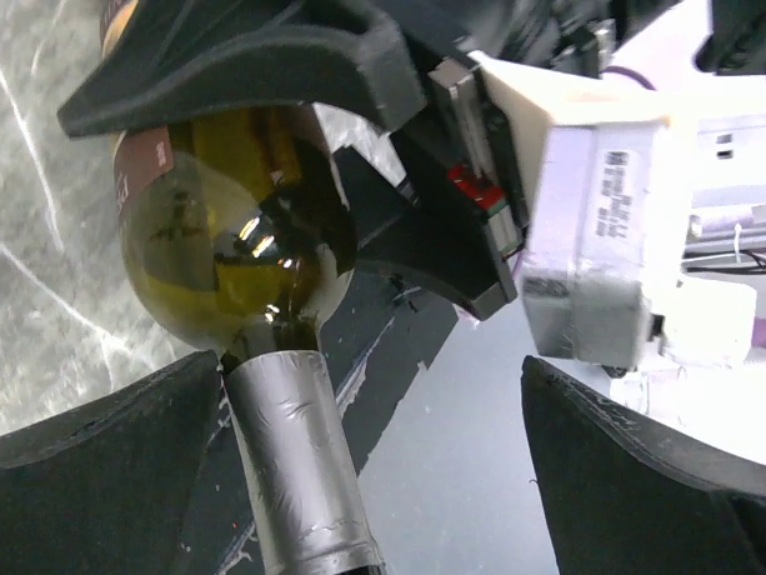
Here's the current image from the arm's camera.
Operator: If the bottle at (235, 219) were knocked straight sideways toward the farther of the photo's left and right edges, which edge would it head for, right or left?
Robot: right
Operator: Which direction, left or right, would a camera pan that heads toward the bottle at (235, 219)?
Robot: left
